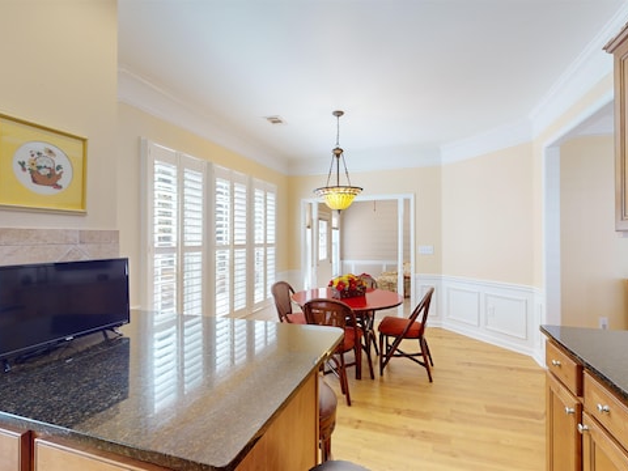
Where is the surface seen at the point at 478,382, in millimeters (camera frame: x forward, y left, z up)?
(2958, -1510, -1347)

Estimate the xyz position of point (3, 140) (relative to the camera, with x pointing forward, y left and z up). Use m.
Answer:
(1.30, 1.15, 0.35)

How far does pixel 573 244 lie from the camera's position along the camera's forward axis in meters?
3.36

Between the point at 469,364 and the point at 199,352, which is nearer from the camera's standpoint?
the point at 199,352

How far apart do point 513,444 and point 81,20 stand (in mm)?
3334

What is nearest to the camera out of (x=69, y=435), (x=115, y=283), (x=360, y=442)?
(x=69, y=435)

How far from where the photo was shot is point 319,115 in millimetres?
3544

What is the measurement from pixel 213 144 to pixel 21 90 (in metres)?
2.45

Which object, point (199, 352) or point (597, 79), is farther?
point (597, 79)

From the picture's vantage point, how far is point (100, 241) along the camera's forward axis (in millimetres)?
1672

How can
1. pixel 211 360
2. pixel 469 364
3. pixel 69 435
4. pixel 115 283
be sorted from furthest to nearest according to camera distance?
pixel 469 364 → pixel 115 283 → pixel 211 360 → pixel 69 435

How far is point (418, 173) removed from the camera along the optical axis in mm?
4880

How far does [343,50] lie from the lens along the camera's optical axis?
2.31 meters

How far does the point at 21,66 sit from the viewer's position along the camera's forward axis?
136 cm

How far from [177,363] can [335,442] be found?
4.94 ft

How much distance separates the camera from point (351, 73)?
2.62 meters

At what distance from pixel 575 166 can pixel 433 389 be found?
275 cm

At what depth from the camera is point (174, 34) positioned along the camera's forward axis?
2.18 metres

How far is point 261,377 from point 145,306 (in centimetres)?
222

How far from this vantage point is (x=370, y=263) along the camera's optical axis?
838 cm

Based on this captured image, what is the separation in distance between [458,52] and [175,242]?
283 cm

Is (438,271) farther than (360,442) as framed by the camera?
Yes

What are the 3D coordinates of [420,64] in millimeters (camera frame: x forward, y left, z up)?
(2474, -816, 1294)
